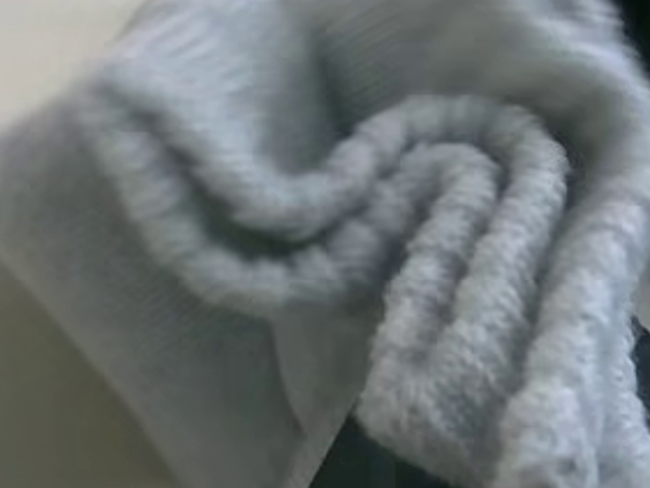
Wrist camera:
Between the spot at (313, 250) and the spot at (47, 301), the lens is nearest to the spot at (313, 250).
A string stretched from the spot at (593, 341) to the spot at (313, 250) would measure 2.7 centimeters.
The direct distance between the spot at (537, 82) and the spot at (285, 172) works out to 2.4 centimeters.
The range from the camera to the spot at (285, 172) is 8.2 centimeters.
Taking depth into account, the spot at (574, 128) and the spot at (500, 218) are 1.2 centimeters apart.
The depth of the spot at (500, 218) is 6.9 centimeters.
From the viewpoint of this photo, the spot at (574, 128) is 7.5 centimeters away.
